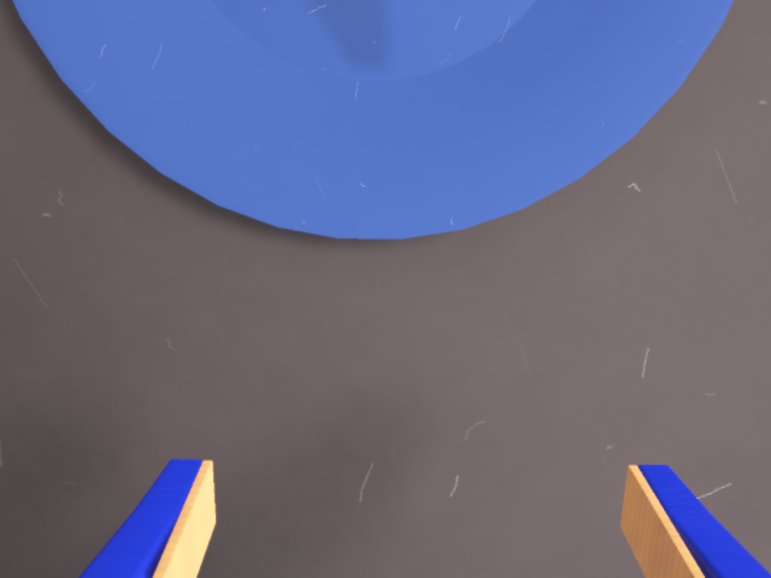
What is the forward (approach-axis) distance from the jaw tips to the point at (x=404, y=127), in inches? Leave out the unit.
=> 4.5
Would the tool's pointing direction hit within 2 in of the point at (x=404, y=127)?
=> no
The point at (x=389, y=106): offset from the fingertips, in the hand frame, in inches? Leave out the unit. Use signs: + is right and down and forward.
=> (-0.2, -2.8, 4.6)
